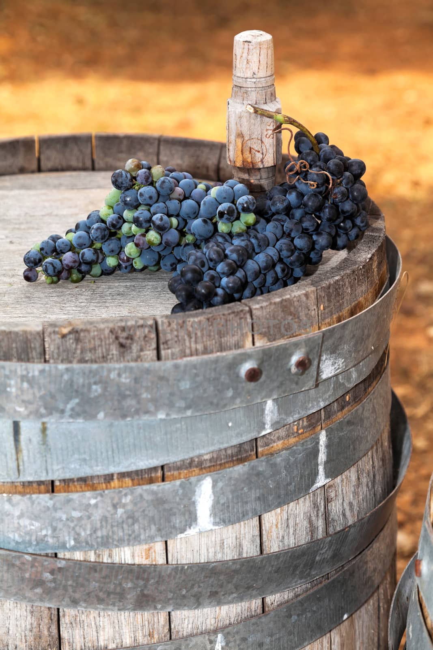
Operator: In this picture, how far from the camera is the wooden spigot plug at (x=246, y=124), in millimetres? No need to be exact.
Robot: 1189 mm
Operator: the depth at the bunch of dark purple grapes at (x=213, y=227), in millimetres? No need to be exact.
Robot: 1153 mm
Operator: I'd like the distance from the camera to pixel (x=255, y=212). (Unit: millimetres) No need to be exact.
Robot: 1171 mm
